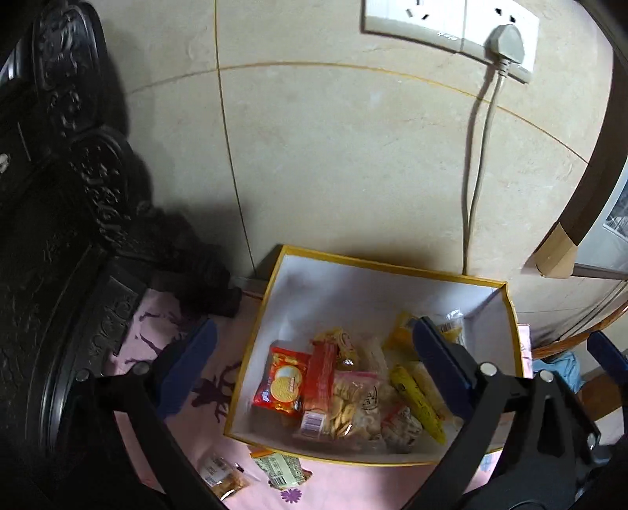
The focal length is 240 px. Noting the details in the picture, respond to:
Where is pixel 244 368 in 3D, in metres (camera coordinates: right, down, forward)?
(-0.065, 0.111, 0.201)

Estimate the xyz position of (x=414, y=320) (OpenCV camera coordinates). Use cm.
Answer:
(14.8, 10.4, 32.1)

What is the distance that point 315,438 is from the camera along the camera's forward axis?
7.80 inches

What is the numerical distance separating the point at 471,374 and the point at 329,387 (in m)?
0.20

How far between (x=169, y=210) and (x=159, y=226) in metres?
0.08

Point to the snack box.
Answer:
(393, 263)

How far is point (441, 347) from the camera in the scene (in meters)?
0.08

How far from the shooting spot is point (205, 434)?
22.8cm

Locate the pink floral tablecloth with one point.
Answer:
[334, 487]

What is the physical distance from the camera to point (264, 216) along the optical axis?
0.30 m

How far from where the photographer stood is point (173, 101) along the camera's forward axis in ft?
0.62

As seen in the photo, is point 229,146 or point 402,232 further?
point 402,232

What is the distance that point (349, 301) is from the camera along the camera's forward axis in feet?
1.18

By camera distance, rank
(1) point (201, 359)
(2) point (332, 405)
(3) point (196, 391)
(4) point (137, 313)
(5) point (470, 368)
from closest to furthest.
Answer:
(5) point (470, 368)
(1) point (201, 359)
(2) point (332, 405)
(3) point (196, 391)
(4) point (137, 313)

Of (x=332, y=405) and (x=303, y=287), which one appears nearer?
(x=332, y=405)

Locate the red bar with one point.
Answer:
(320,381)

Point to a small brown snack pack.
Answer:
[224, 475]

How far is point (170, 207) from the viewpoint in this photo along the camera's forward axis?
307 millimetres

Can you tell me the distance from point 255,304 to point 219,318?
0.06 metres

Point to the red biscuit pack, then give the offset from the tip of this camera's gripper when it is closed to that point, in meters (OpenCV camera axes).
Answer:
(281, 387), offset (-0.036, 0.122, 0.111)

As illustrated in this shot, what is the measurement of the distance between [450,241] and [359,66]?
0.818 feet

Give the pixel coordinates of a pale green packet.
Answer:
[281, 469]

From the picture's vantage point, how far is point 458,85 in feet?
0.49
